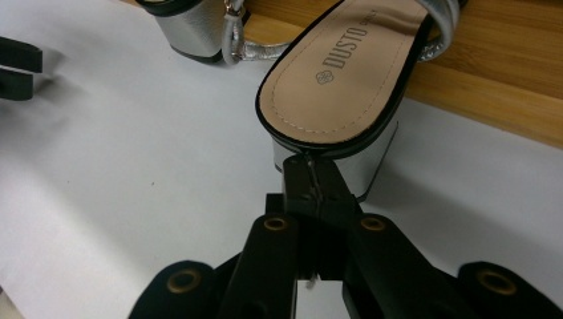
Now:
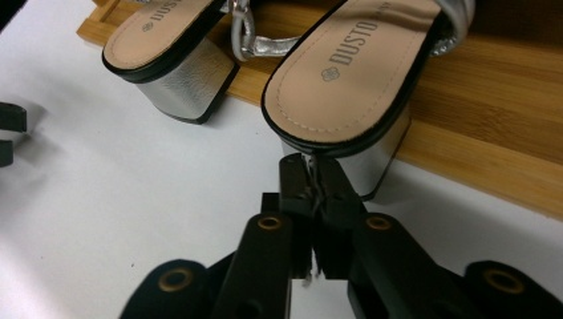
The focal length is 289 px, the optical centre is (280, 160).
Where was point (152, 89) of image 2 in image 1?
[174, 23]
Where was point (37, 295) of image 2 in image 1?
[69, 211]
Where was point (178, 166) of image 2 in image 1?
[193, 101]
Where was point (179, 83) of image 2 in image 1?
[199, 19]
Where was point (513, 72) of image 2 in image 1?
[482, 16]
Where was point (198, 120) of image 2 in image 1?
[213, 58]
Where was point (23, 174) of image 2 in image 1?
[45, 113]
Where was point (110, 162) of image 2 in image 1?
[130, 100]
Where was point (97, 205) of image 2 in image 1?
[119, 136]
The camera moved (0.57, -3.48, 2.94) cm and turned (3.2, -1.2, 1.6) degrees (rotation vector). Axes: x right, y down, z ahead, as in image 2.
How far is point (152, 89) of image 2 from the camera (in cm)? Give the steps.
Same point in image 1: (174, 23)
Lens distortion: small
Corrected for the turn = (174, 23) rotated by (-3.2, 1.2, -1.6) degrees = (180, 46)
Shift in y = 46 - 89 = -43 px
Pixels from centre = 46 - 160 = -114 px
Depth = (focal length × move down - pixels from centre × move ahead) / shift = (289 × (-3.48) - (-114) × 2.94) / (-43) = (-1005.72 - (-335.16)) / (-43) = -670.56 / (-43) = 15.6 cm
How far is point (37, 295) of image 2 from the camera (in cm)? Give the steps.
Same point in image 1: (69, 211)
Lens distortion: small
Corrected for the turn = (69, 211) rotated by (-3.2, 1.2, -1.6) degrees = (77, 233)
Shift in y = 233 - 295 = -62 px
Pixels from centre = 233 - 160 = 73 px
Depth = (focal length × move down - pixels from centre × move ahead) / shift = (289 × (-3.48) - 73 × 2.94) / (-62) = (-1005.72 - 214.62) / (-62) = -1220.34 / (-62) = 19.7 cm
